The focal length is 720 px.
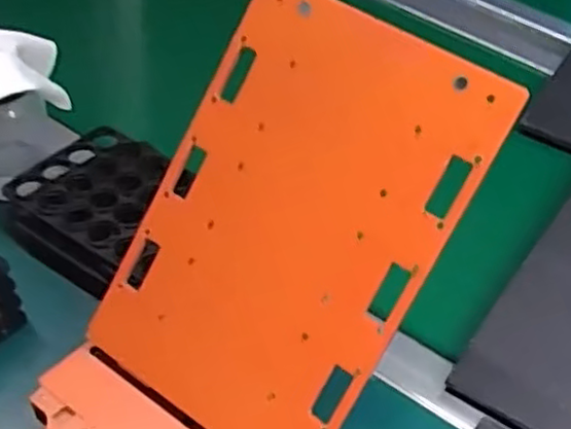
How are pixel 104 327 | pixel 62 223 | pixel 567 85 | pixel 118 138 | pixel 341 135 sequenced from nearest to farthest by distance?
pixel 341 135 → pixel 104 327 → pixel 62 223 → pixel 118 138 → pixel 567 85

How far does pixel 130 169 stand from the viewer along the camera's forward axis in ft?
1.779

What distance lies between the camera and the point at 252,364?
0.384m

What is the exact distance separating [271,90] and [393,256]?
0.116 m

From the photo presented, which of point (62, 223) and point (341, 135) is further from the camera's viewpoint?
point (62, 223)

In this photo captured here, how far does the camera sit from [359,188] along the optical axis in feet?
1.215

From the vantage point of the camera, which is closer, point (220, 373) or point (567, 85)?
point (220, 373)

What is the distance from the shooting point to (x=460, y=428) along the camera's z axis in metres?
0.442

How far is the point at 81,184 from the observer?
21.11 inches

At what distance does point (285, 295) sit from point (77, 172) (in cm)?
23.1

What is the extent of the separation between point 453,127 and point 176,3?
0.733m

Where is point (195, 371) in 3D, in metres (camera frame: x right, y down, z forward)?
(-0.050, 0.089, 0.404)

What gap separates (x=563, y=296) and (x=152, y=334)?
30.1 cm

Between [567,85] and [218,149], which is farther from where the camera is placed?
[567,85]

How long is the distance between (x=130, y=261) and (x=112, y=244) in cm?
7.3

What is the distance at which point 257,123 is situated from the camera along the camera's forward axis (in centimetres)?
39.8

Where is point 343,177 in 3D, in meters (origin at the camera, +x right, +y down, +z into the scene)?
(0.031, -0.019, 0.376)

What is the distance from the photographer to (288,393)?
370mm

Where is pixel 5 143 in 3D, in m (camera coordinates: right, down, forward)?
(-0.213, -0.052, 0.582)

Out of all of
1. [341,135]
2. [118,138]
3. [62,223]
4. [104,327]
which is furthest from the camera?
[118,138]

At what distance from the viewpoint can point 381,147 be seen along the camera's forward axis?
36.6 centimetres

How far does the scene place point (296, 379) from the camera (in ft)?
1.215
